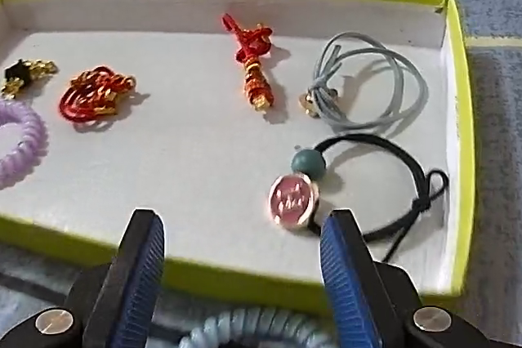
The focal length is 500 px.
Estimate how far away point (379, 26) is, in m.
0.240
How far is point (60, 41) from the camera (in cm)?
29.4
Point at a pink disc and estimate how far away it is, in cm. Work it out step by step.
Pixel: (293, 198)
Edges: (282, 226), (303, 174)
Span in pixels = √((303 − 282)² + (226 − 174)²) = 56 px
True span ≈ 2.1 cm
Distance from the camera = focal length × true span ÷ span in pixels = 500 × 2.1 ÷ 56 = 18.8 cm
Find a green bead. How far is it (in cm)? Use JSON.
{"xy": [307, 161], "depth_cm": 18.8}
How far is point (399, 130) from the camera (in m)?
0.206
